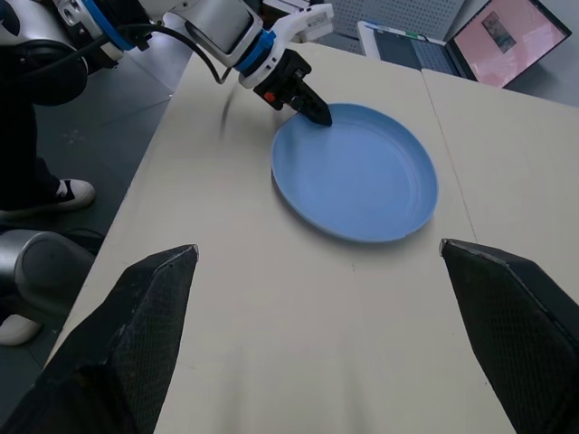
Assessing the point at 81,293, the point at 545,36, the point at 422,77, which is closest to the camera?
the point at 81,293

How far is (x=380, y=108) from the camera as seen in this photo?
49.9cm

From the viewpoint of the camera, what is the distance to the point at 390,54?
2.931 ft

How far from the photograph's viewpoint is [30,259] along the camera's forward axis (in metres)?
0.358

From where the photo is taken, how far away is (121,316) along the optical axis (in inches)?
2.48

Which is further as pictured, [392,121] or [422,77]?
[422,77]

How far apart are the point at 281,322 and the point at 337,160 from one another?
0.660 feet

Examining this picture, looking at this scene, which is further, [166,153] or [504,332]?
[166,153]

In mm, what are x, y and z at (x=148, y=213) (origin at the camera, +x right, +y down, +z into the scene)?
(-125, -4, 325)

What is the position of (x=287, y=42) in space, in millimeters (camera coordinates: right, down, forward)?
(1, -176, 355)

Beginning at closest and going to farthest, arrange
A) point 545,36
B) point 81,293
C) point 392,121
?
point 81,293, point 392,121, point 545,36

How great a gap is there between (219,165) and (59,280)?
212mm

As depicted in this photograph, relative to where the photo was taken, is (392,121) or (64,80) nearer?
(64,80)

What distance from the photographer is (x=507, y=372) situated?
7.4 cm

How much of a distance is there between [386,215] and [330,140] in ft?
0.377

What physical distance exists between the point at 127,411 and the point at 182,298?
3.2cm

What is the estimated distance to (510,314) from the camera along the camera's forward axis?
0.072 m

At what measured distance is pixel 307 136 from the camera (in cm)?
41.8

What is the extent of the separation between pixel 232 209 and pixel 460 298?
0.891 ft

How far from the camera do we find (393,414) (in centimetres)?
26.8

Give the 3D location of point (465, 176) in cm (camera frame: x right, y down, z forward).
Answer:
(22.8, -5.3, 45.4)

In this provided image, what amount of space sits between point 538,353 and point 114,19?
34.8 cm

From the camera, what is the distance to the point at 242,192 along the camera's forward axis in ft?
1.182
